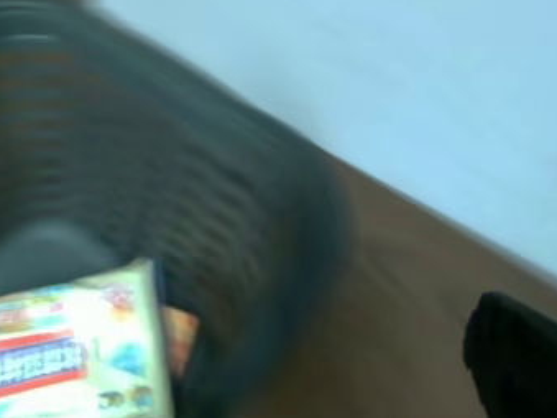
1. What offset, measured in the gripper's frame, separates the fingertips from the packet at (61, 364) in cm? No need to be exact.
The move is 11 cm to the left, 27 cm down and 22 cm forward.
